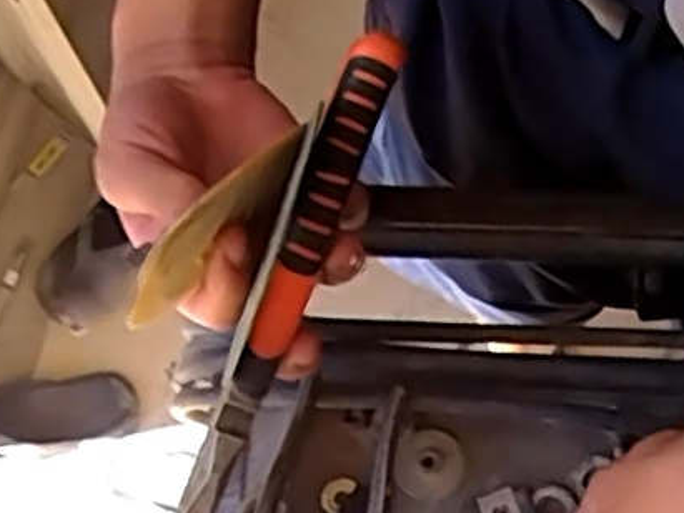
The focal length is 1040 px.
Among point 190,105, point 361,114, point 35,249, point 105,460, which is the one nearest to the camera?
point 361,114

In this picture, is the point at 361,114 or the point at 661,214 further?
the point at 661,214

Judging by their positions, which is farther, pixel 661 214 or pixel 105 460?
pixel 105 460

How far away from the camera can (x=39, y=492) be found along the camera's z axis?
4.471ft

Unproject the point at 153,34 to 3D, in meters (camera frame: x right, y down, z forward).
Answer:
(-0.076, -0.090, 0.443)

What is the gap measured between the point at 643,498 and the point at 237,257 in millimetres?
162

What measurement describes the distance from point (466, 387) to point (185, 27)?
187 mm

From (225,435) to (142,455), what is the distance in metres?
0.99

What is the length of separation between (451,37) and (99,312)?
1045 mm

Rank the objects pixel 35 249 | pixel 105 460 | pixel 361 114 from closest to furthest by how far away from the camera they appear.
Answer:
pixel 361 114 < pixel 105 460 < pixel 35 249

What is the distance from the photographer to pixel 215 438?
0.38m

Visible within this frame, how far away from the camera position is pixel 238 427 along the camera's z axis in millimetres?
379

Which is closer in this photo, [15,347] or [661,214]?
[661,214]

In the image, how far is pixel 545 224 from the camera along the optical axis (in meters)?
0.45

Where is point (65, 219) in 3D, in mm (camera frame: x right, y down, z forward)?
(-391, -51, 1529)

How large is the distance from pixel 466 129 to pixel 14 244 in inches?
45.36

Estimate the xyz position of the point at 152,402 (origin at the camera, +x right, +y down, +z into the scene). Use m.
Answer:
(-0.249, 0.193, 1.387)

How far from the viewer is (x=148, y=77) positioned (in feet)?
1.46

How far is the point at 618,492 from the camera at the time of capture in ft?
1.16

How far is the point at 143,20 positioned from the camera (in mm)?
444

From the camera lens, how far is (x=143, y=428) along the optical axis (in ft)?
4.46

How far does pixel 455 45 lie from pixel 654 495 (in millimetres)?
204

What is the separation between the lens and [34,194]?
1529mm
